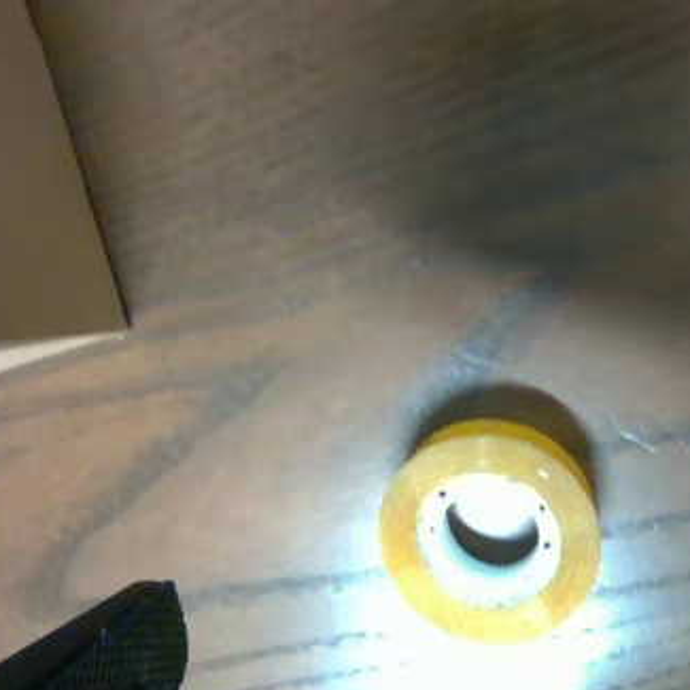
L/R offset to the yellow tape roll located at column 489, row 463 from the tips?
1.1cm right
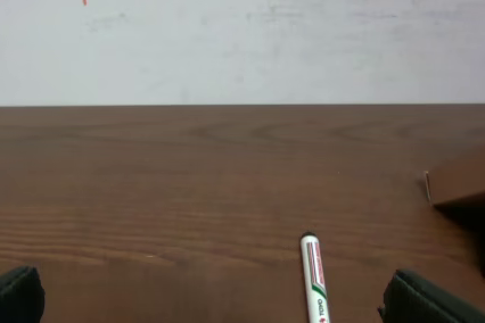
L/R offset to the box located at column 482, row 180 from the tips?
22.6cm right
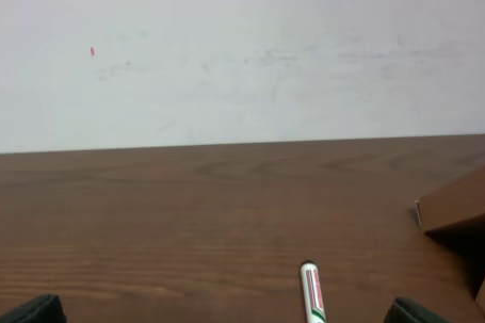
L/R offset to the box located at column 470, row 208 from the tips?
21.8cm right
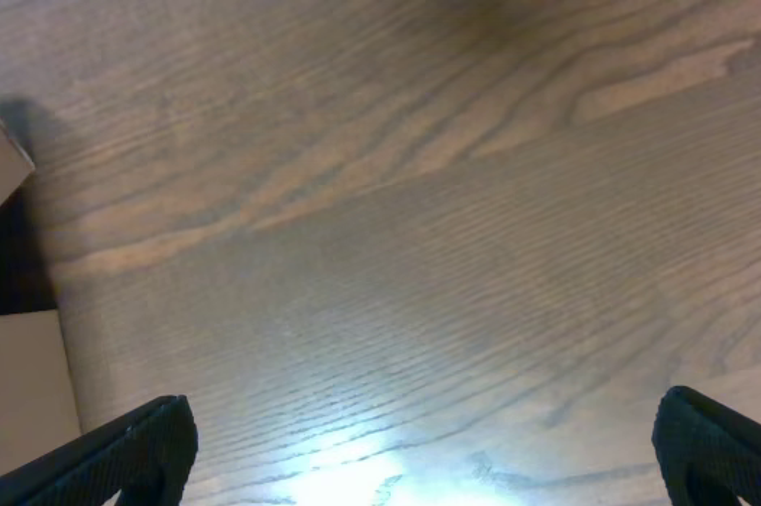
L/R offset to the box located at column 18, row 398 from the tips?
23.9cm left
